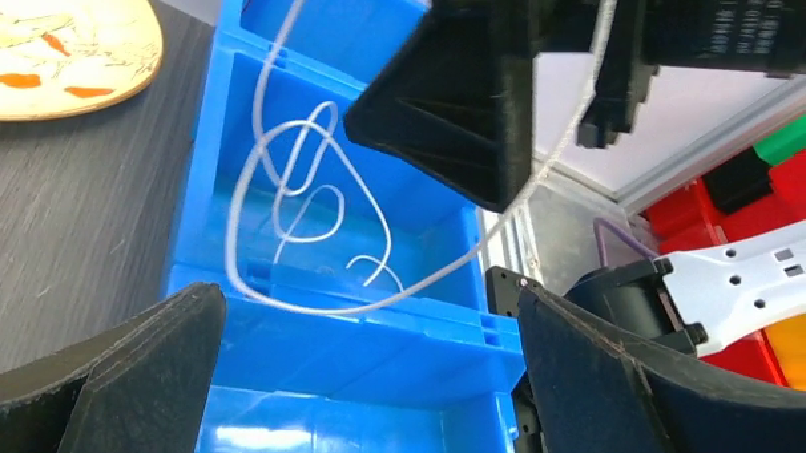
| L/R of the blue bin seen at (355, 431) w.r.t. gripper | left |
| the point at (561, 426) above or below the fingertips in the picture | below |
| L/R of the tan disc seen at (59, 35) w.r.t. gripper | left |
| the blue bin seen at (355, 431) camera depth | 33.4 centimeters |
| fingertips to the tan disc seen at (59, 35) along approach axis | 25.2 centimeters |
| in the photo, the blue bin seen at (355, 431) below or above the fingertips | below |
